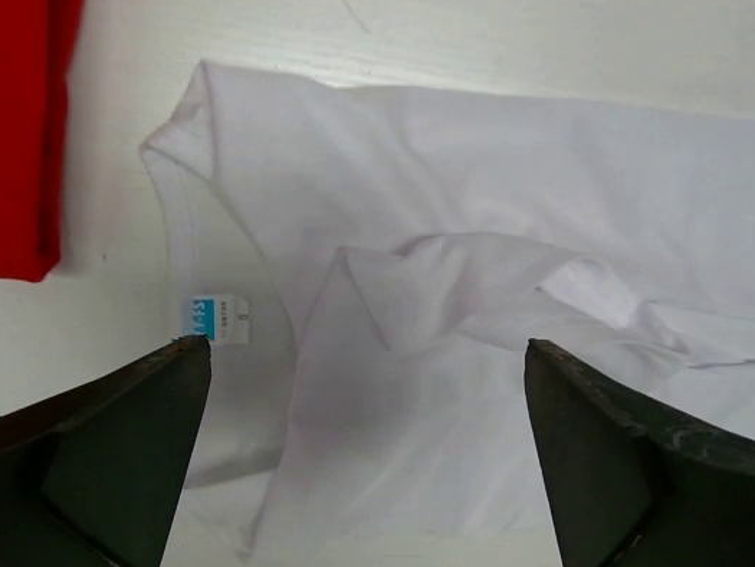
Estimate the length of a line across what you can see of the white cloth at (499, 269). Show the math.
Real span: about 23.0 cm
Endpoints: (499, 98), (499, 528)
Span in the image = 528 - 98 = 430 px
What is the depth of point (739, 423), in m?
0.323
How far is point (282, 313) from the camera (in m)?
0.274
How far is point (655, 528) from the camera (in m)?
0.077
